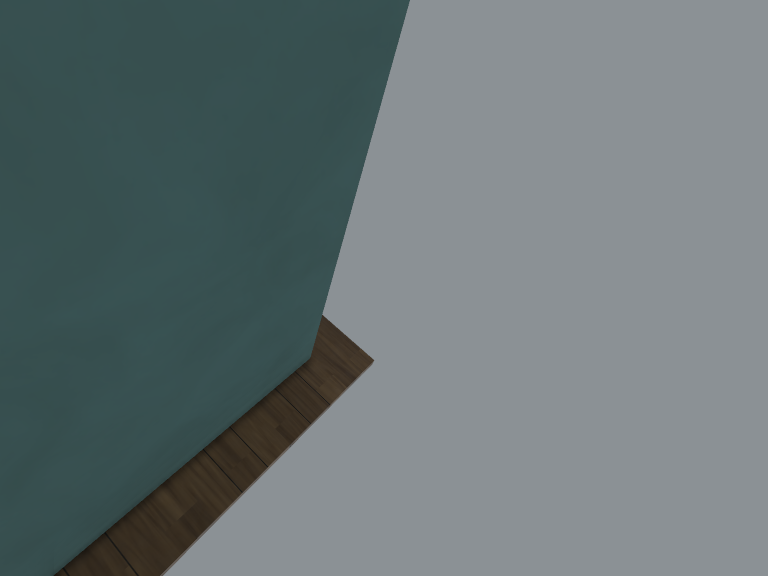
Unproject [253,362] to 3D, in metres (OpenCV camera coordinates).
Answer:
(-0.493, 0.281, 1.434)

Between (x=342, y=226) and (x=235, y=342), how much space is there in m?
0.513

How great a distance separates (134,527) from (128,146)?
4.800 feet

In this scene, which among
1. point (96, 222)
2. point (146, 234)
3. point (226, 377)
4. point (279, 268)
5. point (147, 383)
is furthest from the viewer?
point (226, 377)

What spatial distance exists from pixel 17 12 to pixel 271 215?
1.860 ft

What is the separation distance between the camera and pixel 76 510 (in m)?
1.098

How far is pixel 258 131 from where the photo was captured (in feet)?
2.382

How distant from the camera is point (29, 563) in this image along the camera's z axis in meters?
1.080

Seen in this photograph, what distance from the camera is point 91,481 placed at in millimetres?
1061

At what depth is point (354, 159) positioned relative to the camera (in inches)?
42.13

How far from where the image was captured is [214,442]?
5.342 feet

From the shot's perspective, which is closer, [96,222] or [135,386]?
[96,222]

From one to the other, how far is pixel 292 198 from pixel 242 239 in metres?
0.162

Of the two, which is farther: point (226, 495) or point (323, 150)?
point (226, 495)

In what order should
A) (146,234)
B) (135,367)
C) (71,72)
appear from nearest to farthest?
(71,72) < (146,234) < (135,367)

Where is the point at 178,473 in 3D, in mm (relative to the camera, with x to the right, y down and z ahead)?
(-824, 744, 1522)

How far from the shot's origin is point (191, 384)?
3.804ft

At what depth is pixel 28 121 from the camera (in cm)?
44.1

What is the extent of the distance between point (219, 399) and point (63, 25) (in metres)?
1.239

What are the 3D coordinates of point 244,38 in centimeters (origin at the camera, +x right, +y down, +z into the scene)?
(-21.5, -38.4, 58.4)

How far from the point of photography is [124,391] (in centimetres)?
91.6

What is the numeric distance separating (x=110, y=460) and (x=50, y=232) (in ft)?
2.717

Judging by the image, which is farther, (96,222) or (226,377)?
(226,377)
